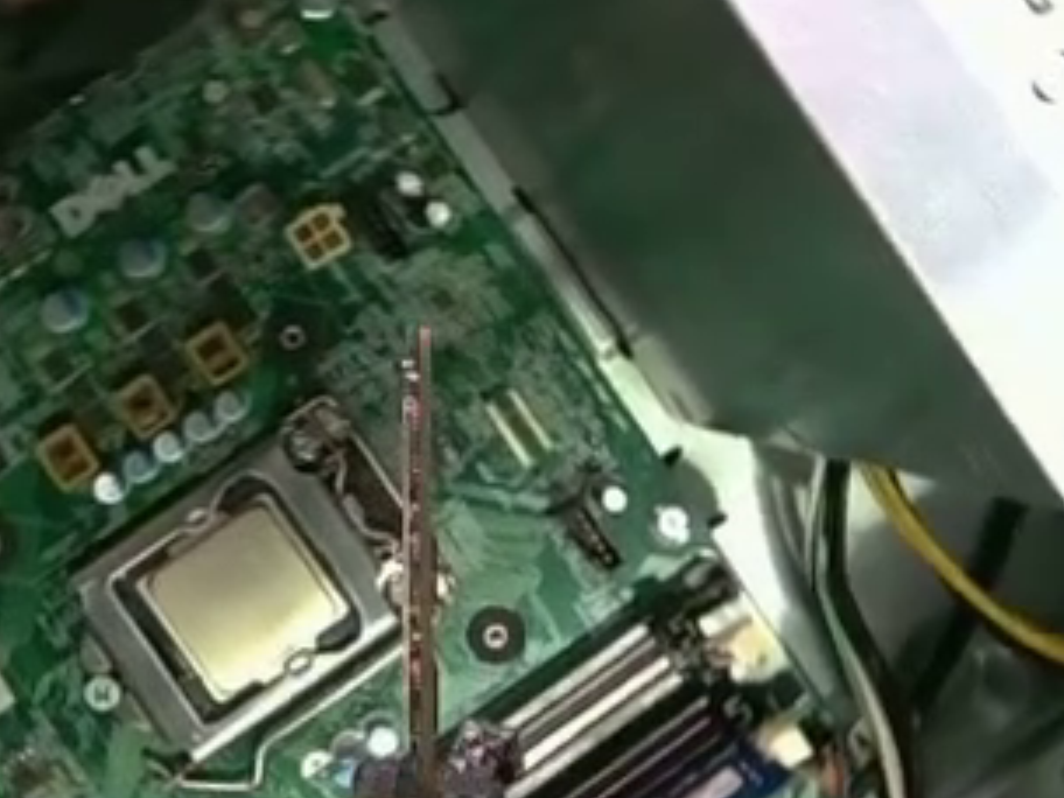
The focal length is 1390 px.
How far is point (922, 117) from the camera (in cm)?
15.3
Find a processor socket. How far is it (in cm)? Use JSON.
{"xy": [243, 596], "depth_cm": 28.0}
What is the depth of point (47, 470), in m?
0.286
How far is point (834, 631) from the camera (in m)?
0.288
